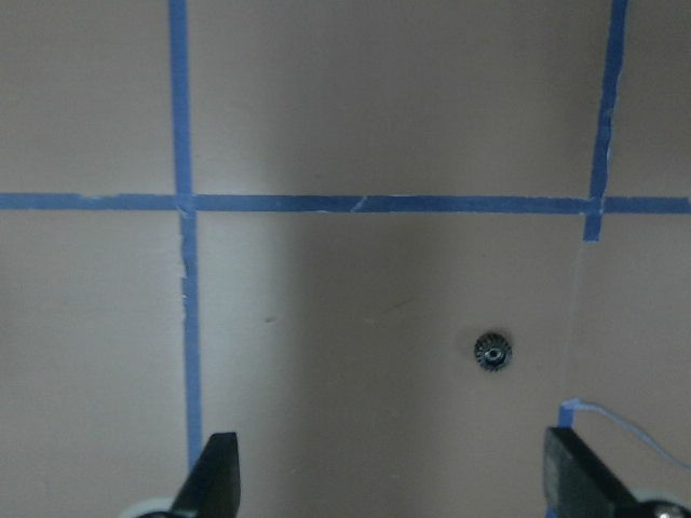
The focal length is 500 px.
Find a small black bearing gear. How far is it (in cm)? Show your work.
Location: (492, 351)
Opposite edges: (484, 335), (501, 368)
Size in the image = sqrt((501 - 484)**2 + (368 - 335)**2) = 37 px
Actual size ~ 2.2 cm
Distance from the camera = focal length * actual size / size in the image = 500 * 2.2 / 37 = 29.7 cm
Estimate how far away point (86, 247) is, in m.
0.273
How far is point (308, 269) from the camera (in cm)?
27.3
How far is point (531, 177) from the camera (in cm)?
26.1
